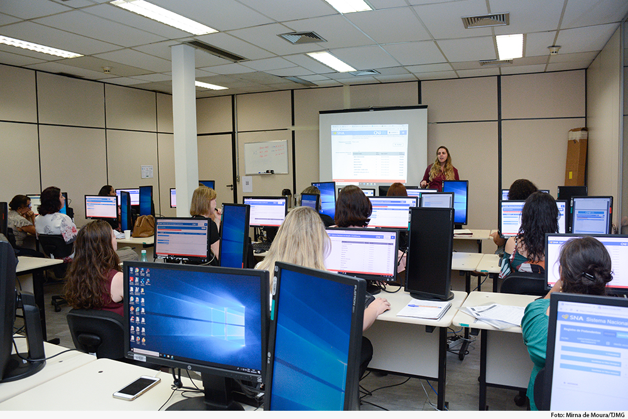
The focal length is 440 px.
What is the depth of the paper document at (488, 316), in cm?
232.2
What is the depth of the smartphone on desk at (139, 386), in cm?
160.3
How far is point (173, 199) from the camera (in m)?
8.375
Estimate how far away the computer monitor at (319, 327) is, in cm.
109.1
